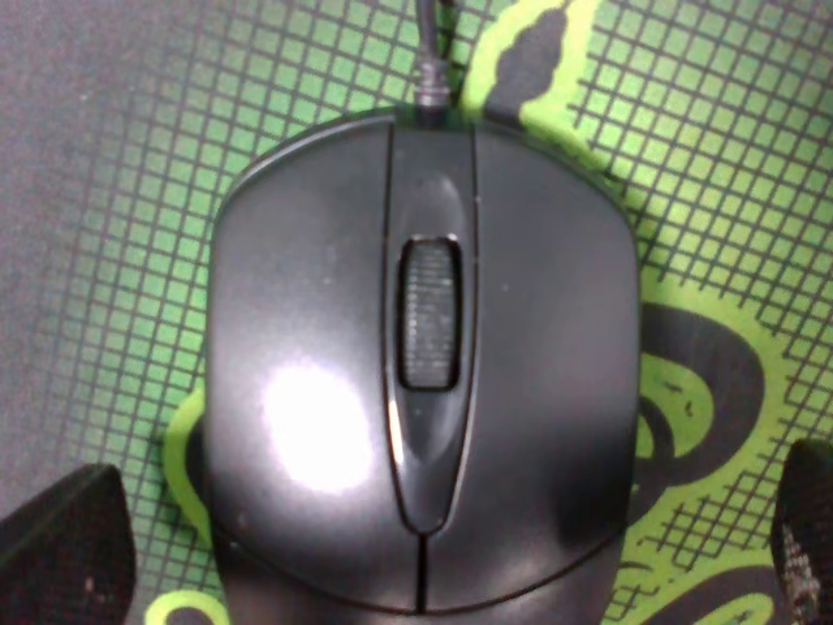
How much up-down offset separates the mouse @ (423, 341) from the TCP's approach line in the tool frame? up 3.5 cm
